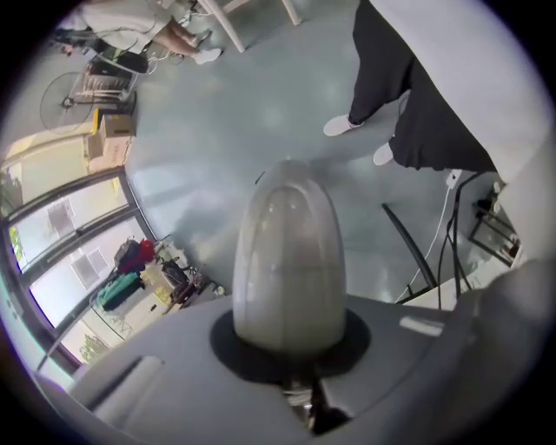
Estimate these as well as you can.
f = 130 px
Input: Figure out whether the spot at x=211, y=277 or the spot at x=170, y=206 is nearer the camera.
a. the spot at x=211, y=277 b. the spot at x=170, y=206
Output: b.
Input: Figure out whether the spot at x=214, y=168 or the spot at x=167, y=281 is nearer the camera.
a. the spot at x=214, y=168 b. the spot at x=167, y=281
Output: a.
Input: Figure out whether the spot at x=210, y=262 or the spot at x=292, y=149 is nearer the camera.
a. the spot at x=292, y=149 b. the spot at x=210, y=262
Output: a.
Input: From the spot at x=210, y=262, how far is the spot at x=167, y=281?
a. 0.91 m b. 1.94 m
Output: a.
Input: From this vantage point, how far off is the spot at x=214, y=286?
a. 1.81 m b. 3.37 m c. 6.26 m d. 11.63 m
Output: a.
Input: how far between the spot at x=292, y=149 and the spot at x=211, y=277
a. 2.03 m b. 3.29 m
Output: a.
